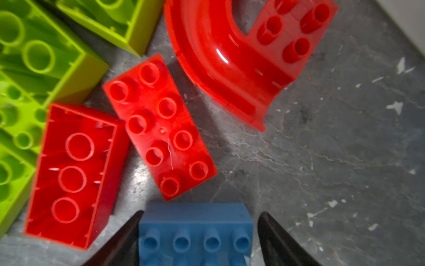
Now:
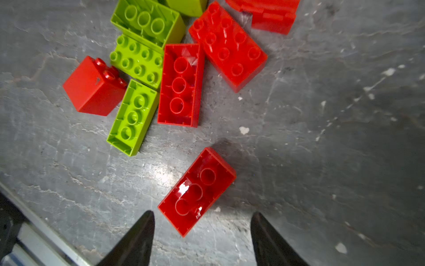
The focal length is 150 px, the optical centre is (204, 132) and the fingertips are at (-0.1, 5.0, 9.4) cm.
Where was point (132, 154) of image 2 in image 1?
out of view
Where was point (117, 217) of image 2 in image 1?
out of view
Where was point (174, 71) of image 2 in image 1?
[65, 153]
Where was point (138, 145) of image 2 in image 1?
out of view
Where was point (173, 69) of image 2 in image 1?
[64, 150]
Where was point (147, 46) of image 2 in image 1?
[20, 84]
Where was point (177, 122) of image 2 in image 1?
[62, 240]
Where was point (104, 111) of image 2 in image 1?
out of view
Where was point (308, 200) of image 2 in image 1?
out of view
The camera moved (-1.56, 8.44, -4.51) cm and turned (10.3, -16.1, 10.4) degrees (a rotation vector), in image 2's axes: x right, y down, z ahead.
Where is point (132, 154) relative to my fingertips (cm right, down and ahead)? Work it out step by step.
In image 1: out of view, so can't triangulate
Estimated depth ≈ 14.5 cm
Right of the camera = (x − centre x) × depth ÷ focal length = (132 − 204) × 14.5 ÷ 150 = -7.0 cm
Down from the camera = (y − centre y) × depth ÷ focal length = (154 − 132) × 14.5 ÷ 150 = 2.1 cm
From the fingertips = (right, down, depth) − fingertips = (-7.0, 2.1, 14.5) − (-0.1, 5.0, 9.4) = (-6.9, -2.9, 5.1) cm
Between the fingers? no
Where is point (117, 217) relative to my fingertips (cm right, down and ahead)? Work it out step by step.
In image 1: out of view, so can't triangulate
Estimated depth ≈ 16.1 cm
Right of the camera ≈ -9.3 cm
Down from the camera ≈ 8.5 cm
From the fingertips = (right, down, depth) − fingertips = (-9.3, 8.5, 16.1) − (-0.1, 5.0, 9.4) = (-9.2, 3.5, 6.7) cm
Between the fingers? no
